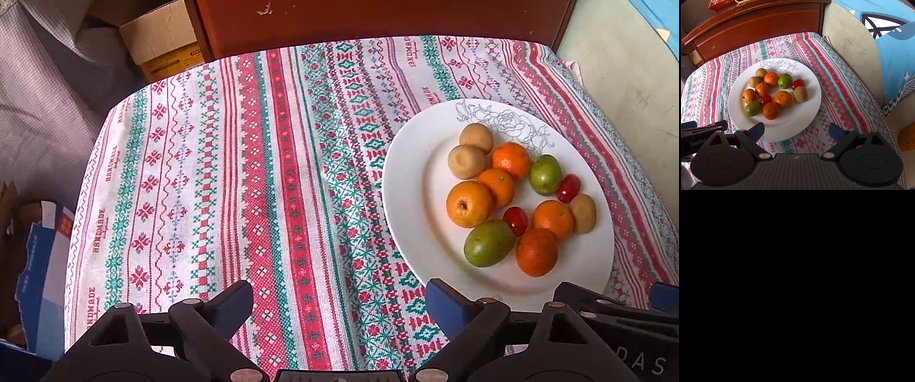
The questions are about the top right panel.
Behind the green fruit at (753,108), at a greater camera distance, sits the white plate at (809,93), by 1.3 inches.
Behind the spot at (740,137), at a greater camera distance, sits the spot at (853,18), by 4.6 inches.
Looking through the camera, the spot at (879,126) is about 7.0 inches away.
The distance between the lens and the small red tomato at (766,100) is 8.0 inches.
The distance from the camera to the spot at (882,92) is 7.7 inches.
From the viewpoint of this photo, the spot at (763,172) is 1.7 inches away.
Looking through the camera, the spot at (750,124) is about 7.6 inches away.
